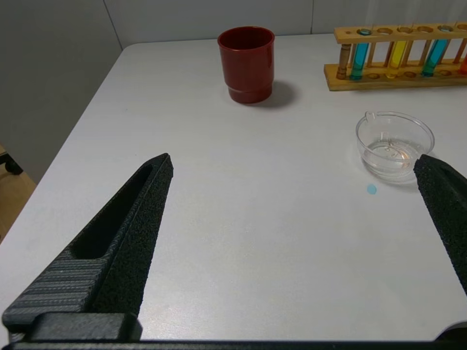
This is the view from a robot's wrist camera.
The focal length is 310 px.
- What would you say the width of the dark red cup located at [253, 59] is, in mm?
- 73 mm
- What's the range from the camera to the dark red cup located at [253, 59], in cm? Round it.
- 43 cm
